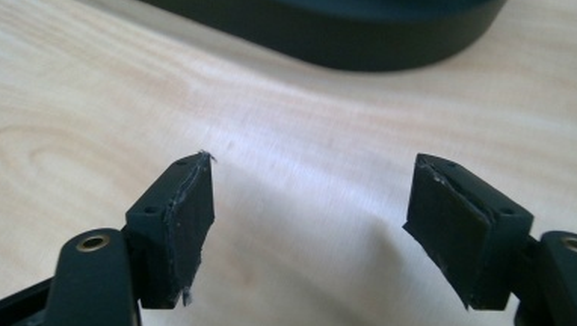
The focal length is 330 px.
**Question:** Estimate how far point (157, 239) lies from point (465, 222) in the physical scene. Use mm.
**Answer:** About 66 millimetres.

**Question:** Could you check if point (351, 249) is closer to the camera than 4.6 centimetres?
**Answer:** no

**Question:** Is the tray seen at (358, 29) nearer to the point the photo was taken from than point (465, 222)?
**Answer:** no

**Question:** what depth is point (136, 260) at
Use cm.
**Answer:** That's 6.7 centimetres.

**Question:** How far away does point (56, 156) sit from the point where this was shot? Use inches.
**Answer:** Roughly 5.2 inches from the viewpoint.

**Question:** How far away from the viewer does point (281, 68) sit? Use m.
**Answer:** About 0.152 metres from the camera.

